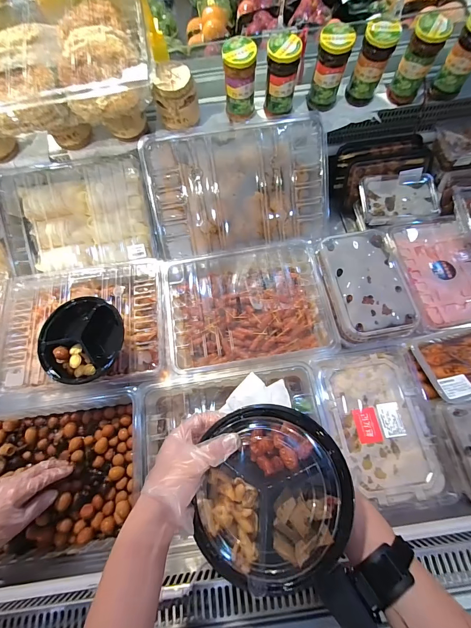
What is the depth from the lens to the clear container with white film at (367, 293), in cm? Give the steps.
Opposite edges: (351, 233), (382, 338)
Real span across the line of sight ≈ 23.6 cm
Apparent span = √((382 − 351)² + (338 − 233)²) = 109 px
Focal length ≈ 310 px
Depth = focal length × real span / apparent span = 310 × 23.6 / 109 = 67.1 cm
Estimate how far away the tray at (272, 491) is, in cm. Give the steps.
Opposite edges: (269, 404), (269, 595)
Real span across the line of sight ≈ 20.7 cm
Apparent span = 595 − 404 = 191 px
Depth = focal length × real span / apparent span = 310 × 20.7 / 191 = 33.6 cm
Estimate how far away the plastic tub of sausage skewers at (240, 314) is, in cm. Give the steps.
Opposite edges: (166, 321), (326, 293)
Real span across the line of sight ≈ 36.7 cm
Apparent span = √((326 − 166)² + (321 − 293)²) = 162 px
Depth = focal length × real span / apparent span = 310 × 36.7 / 162 = 70.2 cm
